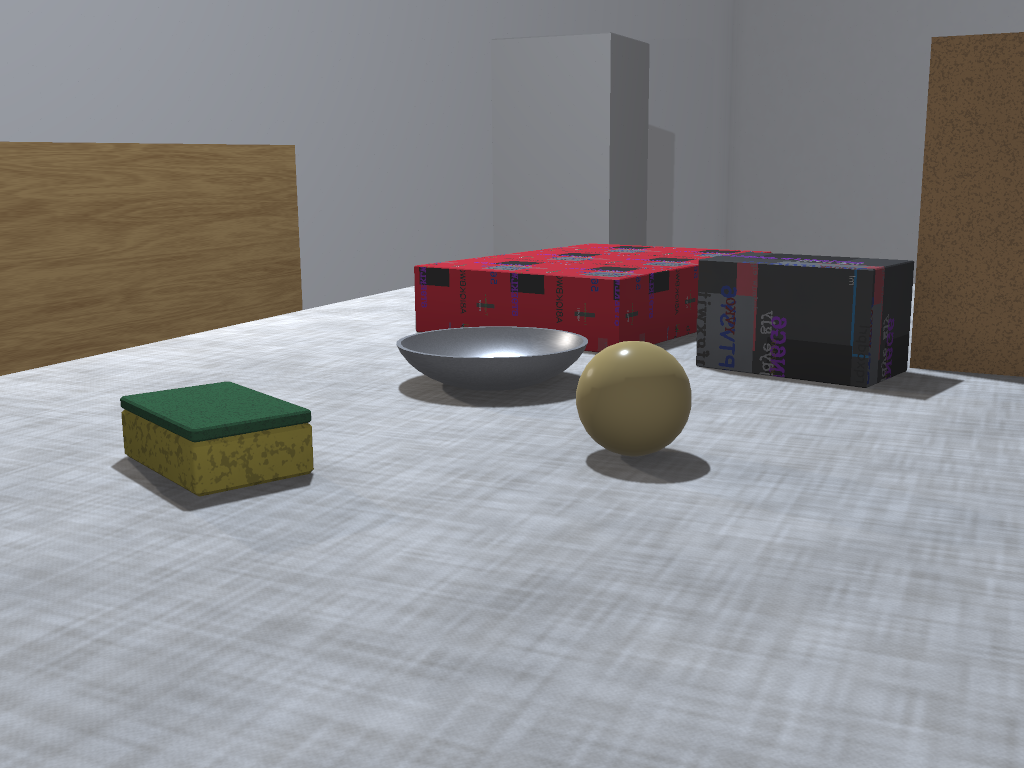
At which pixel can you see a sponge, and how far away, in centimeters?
[217, 436], 47.9 centimeters

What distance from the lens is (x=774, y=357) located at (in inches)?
28.62

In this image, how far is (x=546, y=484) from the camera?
0.49m

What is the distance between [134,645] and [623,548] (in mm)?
177

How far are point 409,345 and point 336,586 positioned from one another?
365 mm

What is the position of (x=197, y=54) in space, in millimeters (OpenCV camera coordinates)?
(-1034, -1083, 3577)

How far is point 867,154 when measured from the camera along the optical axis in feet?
14.96

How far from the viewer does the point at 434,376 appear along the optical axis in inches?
26.93

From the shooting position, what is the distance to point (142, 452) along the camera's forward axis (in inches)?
20.61

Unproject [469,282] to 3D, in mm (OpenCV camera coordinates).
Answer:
(-35, -83, 887)

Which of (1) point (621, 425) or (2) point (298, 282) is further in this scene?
(2) point (298, 282)

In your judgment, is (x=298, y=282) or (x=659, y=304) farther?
(x=298, y=282)

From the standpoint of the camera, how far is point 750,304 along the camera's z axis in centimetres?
73.2

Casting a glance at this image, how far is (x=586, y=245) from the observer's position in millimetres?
1112

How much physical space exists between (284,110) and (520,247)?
95.7 centimetres

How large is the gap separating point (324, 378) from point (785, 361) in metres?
0.31

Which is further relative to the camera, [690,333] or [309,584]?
[690,333]

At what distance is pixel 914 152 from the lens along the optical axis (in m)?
4.38
